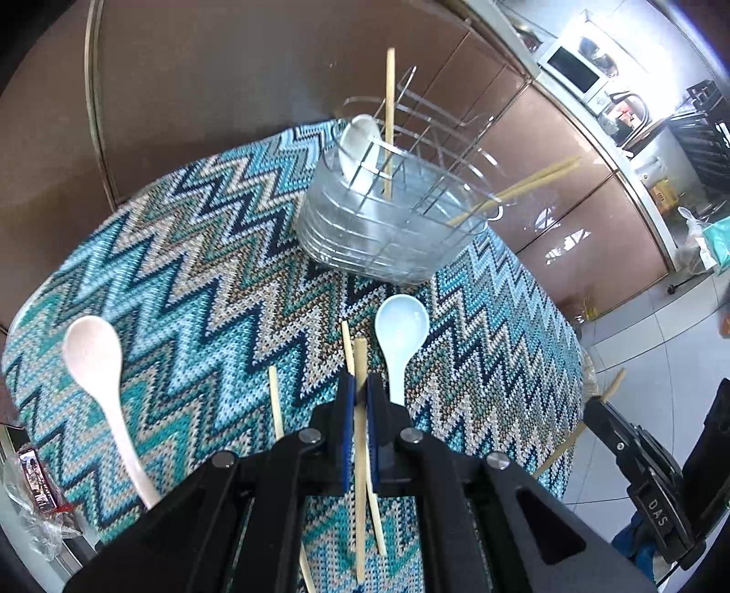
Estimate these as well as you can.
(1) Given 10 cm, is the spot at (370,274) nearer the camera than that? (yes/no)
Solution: No
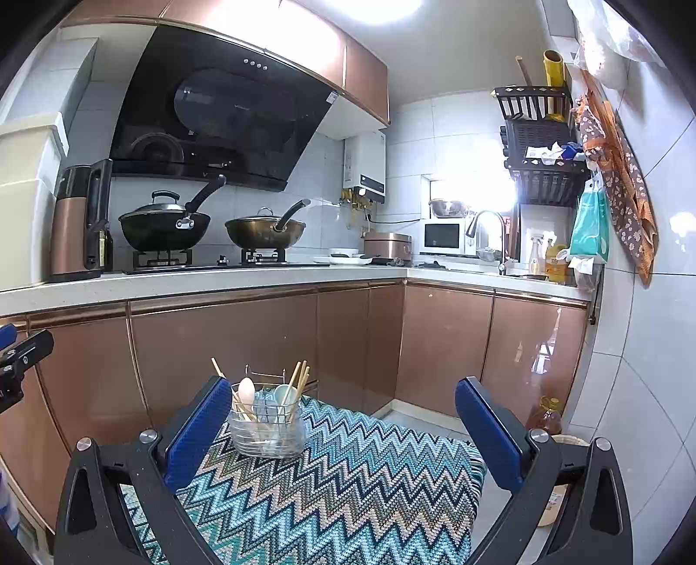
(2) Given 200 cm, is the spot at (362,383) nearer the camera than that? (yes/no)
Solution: Yes
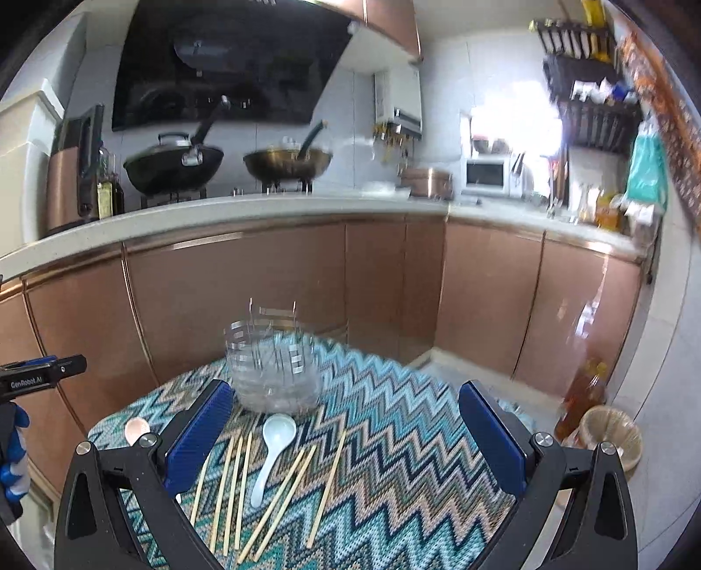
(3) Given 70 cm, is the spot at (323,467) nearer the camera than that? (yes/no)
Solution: Yes
